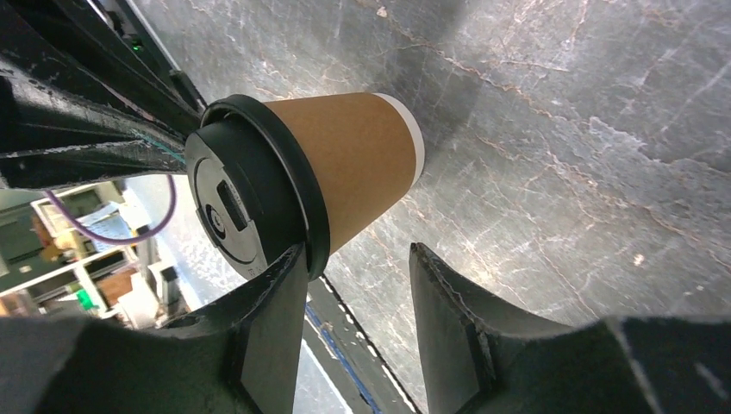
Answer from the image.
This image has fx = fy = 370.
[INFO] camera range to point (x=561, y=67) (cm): 14.2
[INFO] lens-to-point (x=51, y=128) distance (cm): 14.3
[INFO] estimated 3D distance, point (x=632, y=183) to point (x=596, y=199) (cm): 1.4
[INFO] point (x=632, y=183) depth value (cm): 14.0
